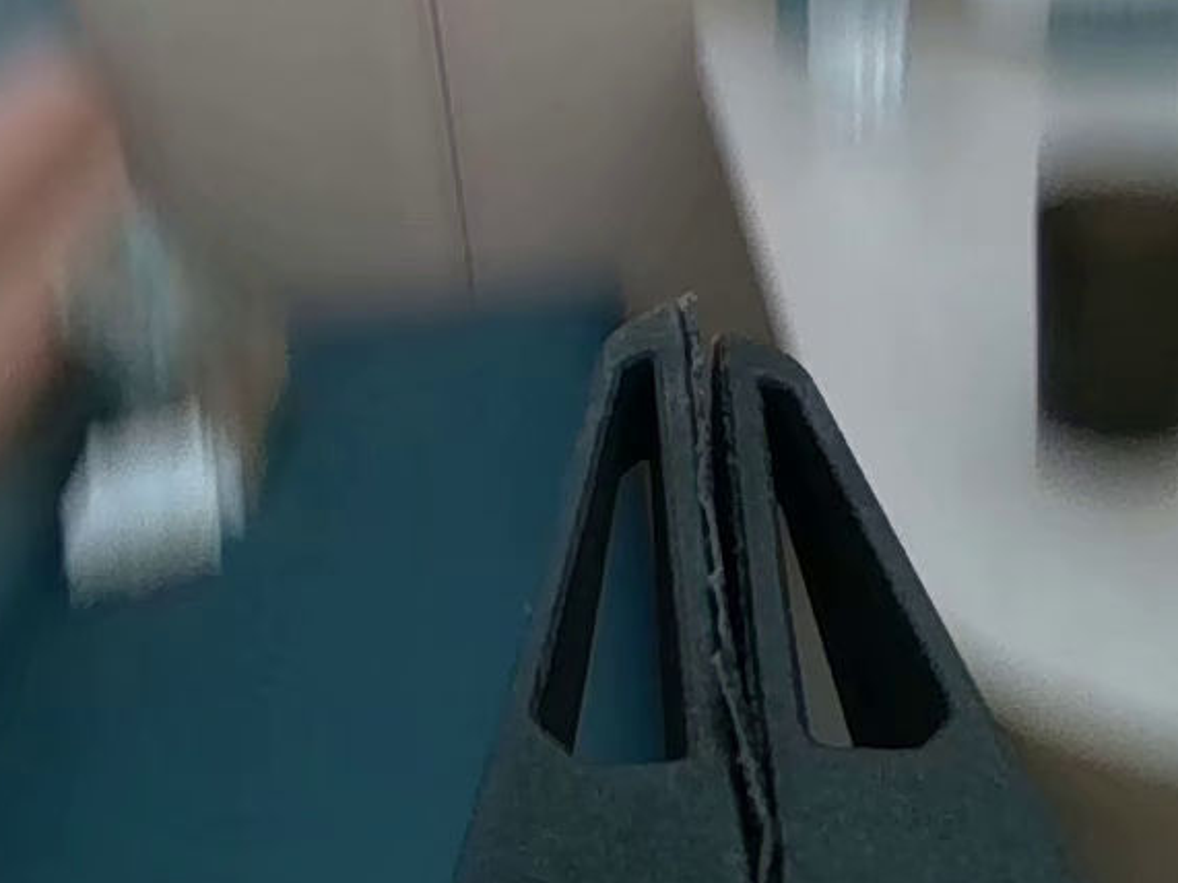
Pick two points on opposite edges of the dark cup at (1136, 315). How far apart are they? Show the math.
Physical span ≈ 10.5 cm
Edge pixels: (1136, 182), (1136, 438)
Span in pixels = 438 - 182 = 256 px
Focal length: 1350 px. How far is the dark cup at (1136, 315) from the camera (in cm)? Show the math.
Distance from the camera = focal length * physical span / span in pixels = 1350 * 10.5 / 256 = 55.4 cm
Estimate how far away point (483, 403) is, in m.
1.357
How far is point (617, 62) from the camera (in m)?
1.569
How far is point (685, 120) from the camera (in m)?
1.603
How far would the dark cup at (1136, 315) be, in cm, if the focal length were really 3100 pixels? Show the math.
Distance from the camera = focal length * physical span / span in pixels = 3100 * 10.5 / 256 = 127.1 cm
